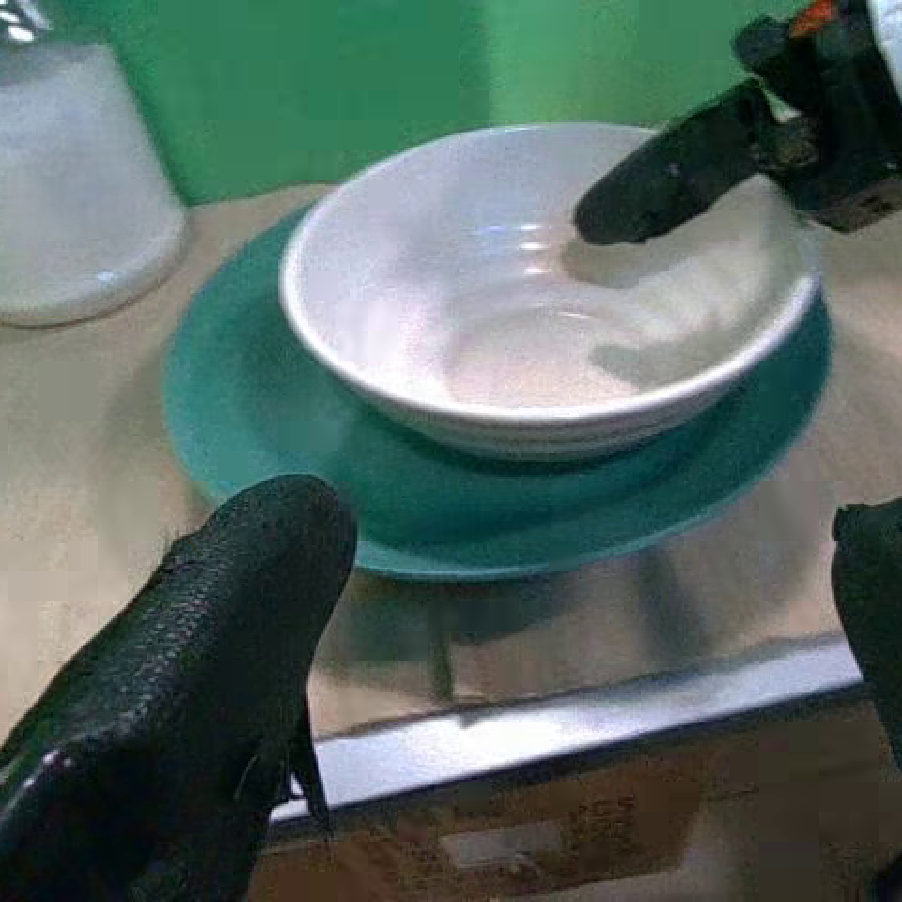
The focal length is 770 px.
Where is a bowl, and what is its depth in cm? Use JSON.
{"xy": [440, 280], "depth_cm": 27.0}
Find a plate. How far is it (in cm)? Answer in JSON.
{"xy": [258, 412], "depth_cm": 24.5}
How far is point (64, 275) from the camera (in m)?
0.31
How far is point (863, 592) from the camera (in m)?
0.09
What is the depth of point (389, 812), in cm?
18.4
